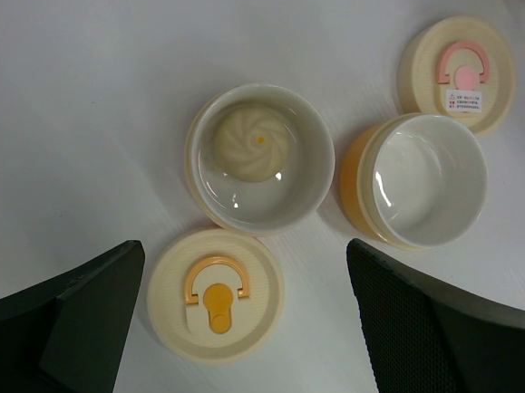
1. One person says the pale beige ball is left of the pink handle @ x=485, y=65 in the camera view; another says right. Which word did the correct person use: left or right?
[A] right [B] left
B
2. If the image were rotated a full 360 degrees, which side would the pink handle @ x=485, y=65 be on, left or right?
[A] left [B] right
B
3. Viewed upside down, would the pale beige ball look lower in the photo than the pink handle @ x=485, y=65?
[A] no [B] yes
A
